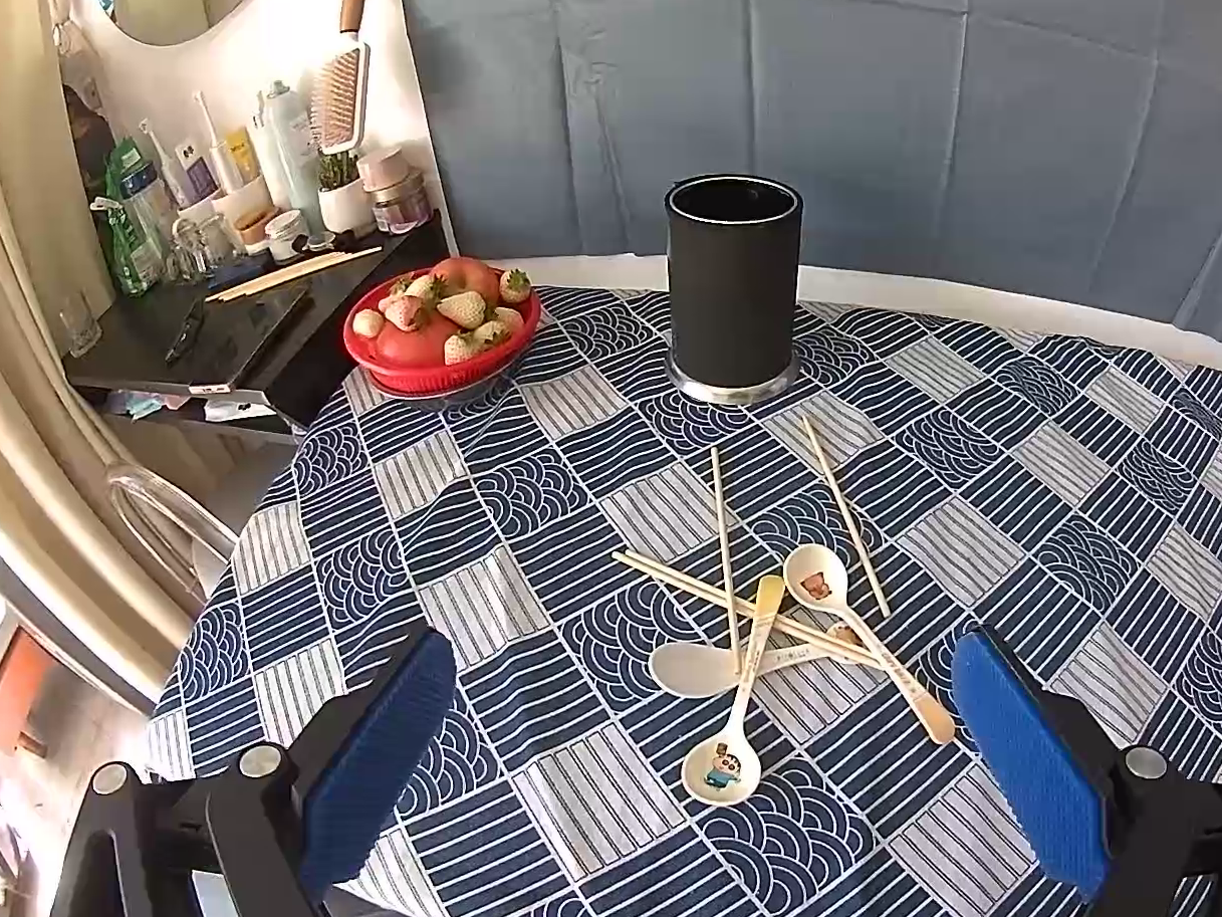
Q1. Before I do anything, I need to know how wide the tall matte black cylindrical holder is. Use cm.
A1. approximately 9.7 cm

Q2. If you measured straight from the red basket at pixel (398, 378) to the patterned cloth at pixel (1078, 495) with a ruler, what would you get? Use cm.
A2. approximately 55.5 cm

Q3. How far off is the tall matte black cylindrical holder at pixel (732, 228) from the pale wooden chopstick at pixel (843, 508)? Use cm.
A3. approximately 21.1 cm

